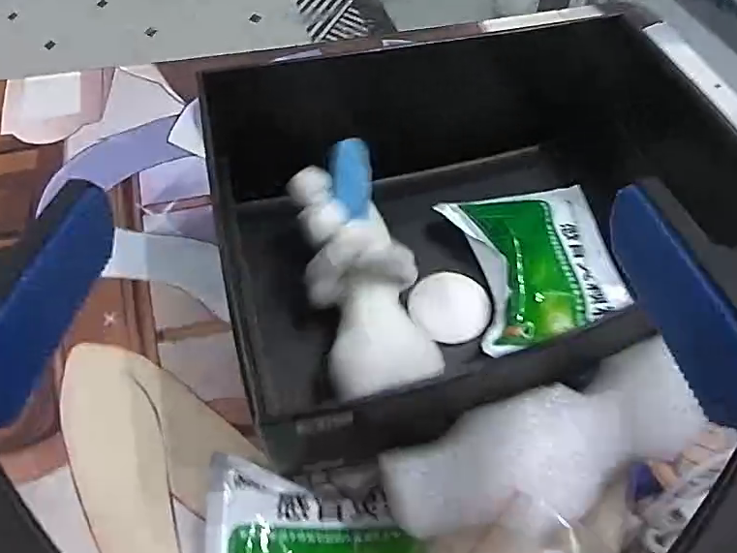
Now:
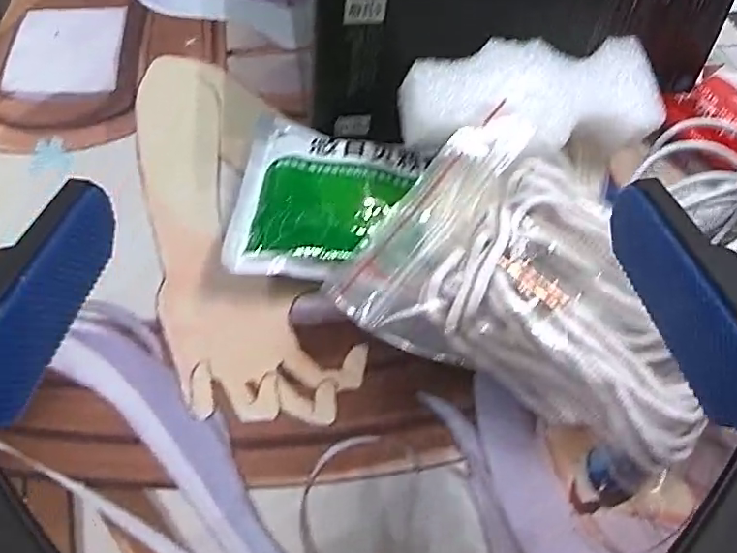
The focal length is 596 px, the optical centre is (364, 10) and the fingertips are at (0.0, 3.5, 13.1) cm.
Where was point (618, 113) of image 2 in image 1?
[645, 447]
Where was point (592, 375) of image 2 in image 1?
out of view
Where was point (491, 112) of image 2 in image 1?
[495, 508]
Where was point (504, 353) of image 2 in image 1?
out of view
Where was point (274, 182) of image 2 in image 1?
out of view
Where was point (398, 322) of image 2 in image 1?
out of view
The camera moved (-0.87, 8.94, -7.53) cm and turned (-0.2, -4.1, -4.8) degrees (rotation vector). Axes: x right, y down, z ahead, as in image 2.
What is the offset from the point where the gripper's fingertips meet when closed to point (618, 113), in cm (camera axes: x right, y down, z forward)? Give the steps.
Match in image 1: (645, 447)
Lens distortion: too large to triangulate
Depth ≈ 18.4 cm
Right of the camera ≈ 8.5 cm
Down from the camera ≈ 3.5 cm
Offset = (right, down, depth) − fingertips = (8.5, 3.5, 18.4) − (0.0, 3.5, 13.1) = (8.5, 0.0, 5.3) cm
Between the fingers? no
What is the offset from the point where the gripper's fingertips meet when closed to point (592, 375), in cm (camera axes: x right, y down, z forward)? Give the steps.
Match in image 1: out of view, so can't triangulate
Depth ≈ 11.8 cm
Right of the camera ≈ 5.6 cm
Down from the camera ≈ 8.9 cm
Offset = (right, down, depth) − fingertips = (5.6, 8.9, 11.8) − (0.0, 3.5, 13.1) = (5.6, 5.4, -1.3) cm
Between the fingers? no
